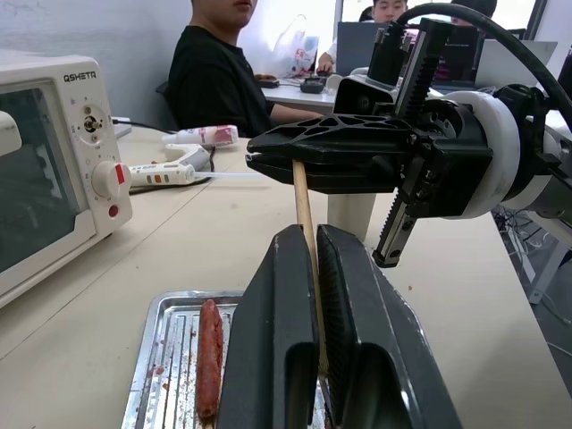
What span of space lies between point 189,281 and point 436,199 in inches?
9.45

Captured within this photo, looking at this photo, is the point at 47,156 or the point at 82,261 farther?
the point at 82,261

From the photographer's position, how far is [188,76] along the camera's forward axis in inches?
36.69

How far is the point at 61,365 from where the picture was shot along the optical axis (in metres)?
0.25

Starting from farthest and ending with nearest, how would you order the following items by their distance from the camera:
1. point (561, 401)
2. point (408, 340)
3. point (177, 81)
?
1. point (177, 81)
2. point (561, 401)
3. point (408, 340)

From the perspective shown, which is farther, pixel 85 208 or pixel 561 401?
pixel 85 208

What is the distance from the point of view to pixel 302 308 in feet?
0.21

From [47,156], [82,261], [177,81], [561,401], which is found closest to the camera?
[561,401]

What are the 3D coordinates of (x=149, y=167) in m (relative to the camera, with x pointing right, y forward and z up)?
(-0.203, 0.525, 0.072)

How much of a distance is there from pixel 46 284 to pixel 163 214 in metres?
0.16

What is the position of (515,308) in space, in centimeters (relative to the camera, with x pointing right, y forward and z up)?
(20.4, 30.7, -8.3)

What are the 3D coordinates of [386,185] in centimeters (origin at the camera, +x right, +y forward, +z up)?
(5.0, 17.5, 1.5)

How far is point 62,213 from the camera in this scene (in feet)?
1.03

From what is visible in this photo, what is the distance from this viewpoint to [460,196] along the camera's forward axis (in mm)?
172

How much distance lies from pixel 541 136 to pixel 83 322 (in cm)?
33.6

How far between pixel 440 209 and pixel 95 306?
28.5cm

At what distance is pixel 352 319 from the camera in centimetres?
6.1

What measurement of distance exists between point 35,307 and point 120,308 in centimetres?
7.5

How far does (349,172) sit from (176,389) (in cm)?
18.3

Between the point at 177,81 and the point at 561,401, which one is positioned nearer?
the point at 561,401

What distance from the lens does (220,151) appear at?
68.9 cm

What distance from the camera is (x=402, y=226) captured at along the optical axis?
18.9 cm

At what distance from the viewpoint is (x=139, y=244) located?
38.9 centimetres
